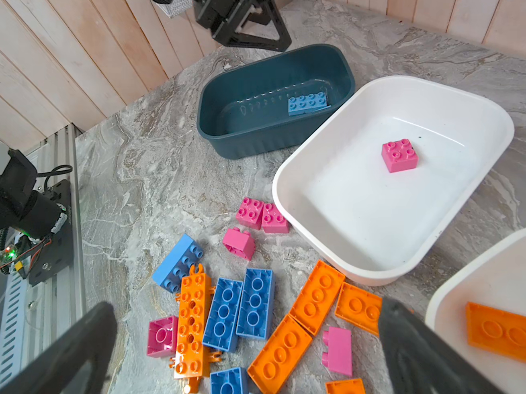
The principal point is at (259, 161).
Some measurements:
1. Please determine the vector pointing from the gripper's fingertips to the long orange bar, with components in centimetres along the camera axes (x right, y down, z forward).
[-5.6, 11.8, 19.9]
